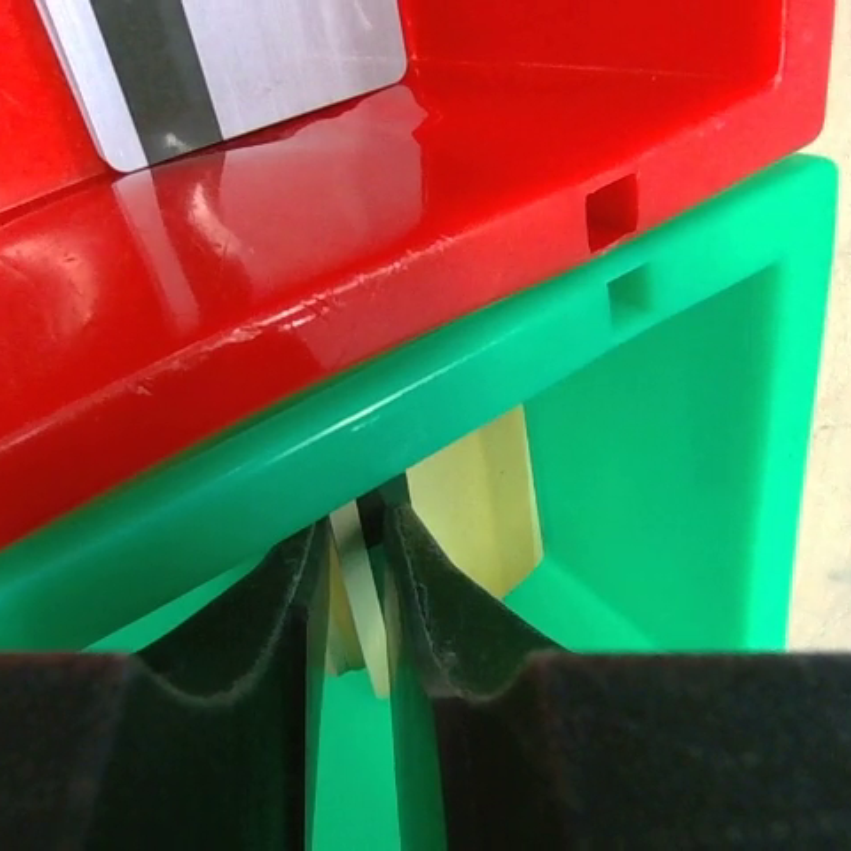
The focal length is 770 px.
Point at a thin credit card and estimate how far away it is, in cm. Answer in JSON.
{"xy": [190, 70], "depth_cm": 11.5}
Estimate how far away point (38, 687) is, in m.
0.033
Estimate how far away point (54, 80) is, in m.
0.117
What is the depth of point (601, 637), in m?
0.174
